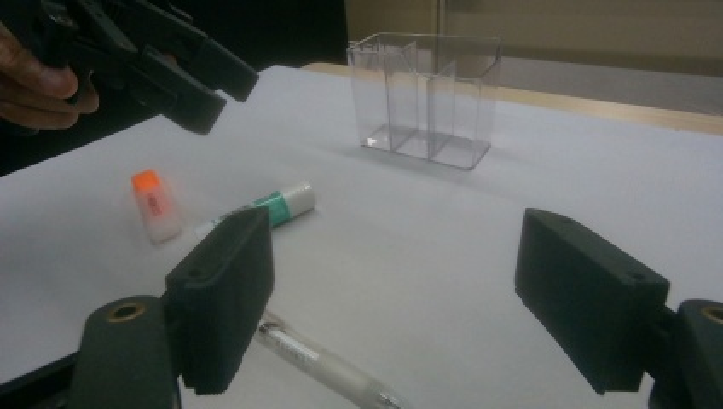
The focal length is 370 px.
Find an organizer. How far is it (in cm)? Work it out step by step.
Position in the image: (427, 96)
Endpoints: (416, 157), (426, 35)
Apparent size = √((426 − 416)² + (157 − 35)²) = 122 px
True size ≈ 11.5 cm
Depth = focal length × true size ÷ apparent size = 370 × 11.5 ÷ 122 = 34.9 cm
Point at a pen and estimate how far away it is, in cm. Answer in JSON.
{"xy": [326, 362], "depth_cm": 20.6}
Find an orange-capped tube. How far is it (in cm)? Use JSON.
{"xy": [156, 205], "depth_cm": 33.2}
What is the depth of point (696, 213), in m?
0.268
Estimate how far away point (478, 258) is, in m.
0.257
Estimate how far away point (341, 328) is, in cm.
22.5
